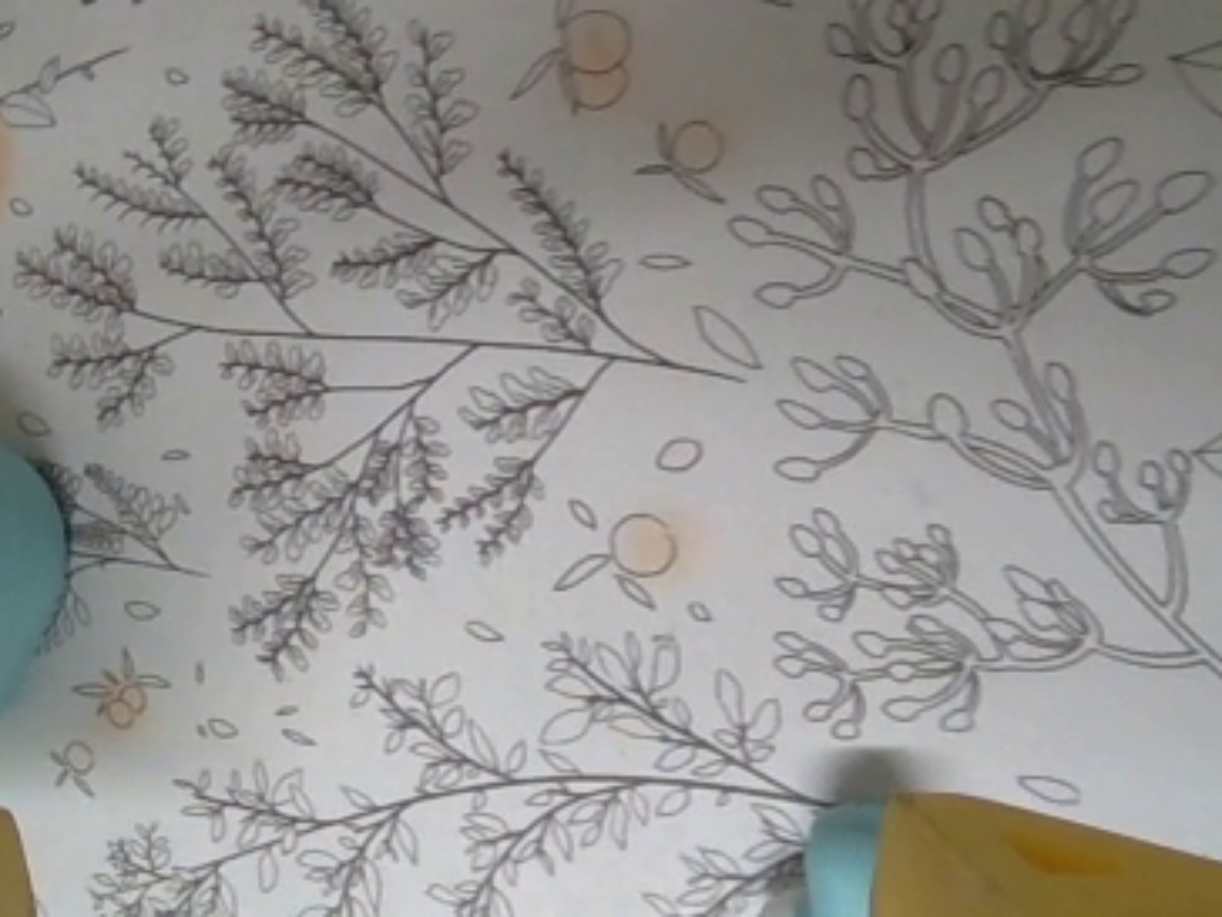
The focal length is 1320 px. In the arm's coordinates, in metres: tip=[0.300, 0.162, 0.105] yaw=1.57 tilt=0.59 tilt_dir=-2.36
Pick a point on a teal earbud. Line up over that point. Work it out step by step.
Teal earbud: at (830, 885)
Spot straight below the gripper: (736, 601)
Gap right in the picture ≈ 0.014 m
Gap up in the picture ≈ -0.033 m
Picture right, in the arm's axes = (cos(yaw), sin(yaw)) = (cos(1.57), sin(1.57)) = (0.001, 1.000)
Picture up, in the arm's axes = (-sin(yaw), cos(yaw)) = (-1.000, 0.001)
Move = gap right · picture right + gap up · picture up = 0.014 · (0.001, 1.000) + (-0.033) · (-1.000, 0.001) = (0.033, 0.014) m
New position = tip + move = (0.300, 0.162) + (0.033, 0.014) = (0.333, 0.176) m
Length of the move = √(0.033² + 0.014²) = 0.036 m
Lined up before the move (within 0.02 m)? 0.036 ≥ 0.02, so no
